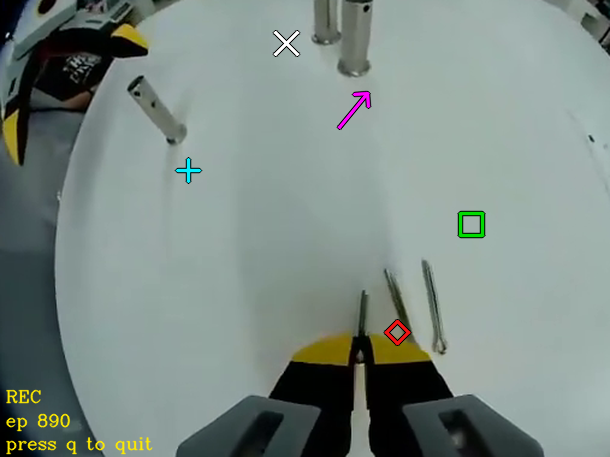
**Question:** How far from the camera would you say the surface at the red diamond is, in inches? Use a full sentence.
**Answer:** Seen from the camera, the surface at the red diamond lies at a depth of 4.6 in.

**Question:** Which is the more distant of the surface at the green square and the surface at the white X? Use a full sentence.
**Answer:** Of the surface at the green square and the surface at the white X, the more distant from the viewpoint is the surface at the white X.

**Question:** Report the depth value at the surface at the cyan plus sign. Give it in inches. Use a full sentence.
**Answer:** The range from the camera to the surface at the cyan plus sign is 6.3 in.

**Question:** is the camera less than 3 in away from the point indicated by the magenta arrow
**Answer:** No.

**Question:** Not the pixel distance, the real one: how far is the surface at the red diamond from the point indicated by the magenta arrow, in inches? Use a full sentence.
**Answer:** A string stretched from the surface at the red diamond to the point indicated by the magenta arrow would measure 6.2 in.

